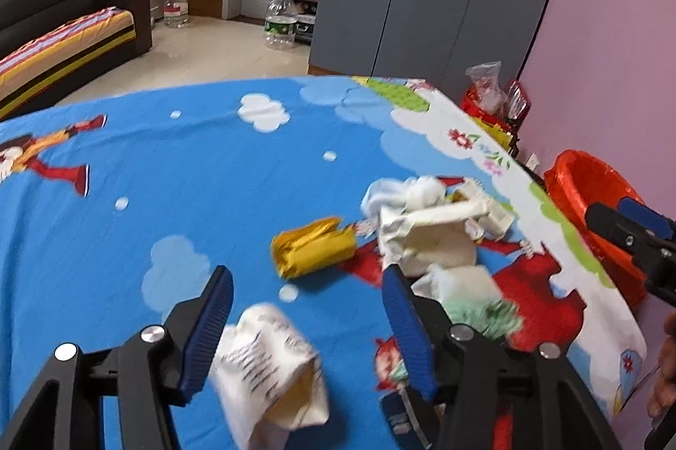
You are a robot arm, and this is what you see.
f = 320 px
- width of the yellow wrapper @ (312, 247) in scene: 3 centimeters
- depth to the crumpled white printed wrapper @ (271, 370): 12 centimeters
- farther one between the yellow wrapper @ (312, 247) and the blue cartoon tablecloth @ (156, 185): The blue cartoon tablecloth
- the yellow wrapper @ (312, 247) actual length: 6 centimeters
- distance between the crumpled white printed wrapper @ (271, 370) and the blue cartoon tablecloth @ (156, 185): 21 centimeters
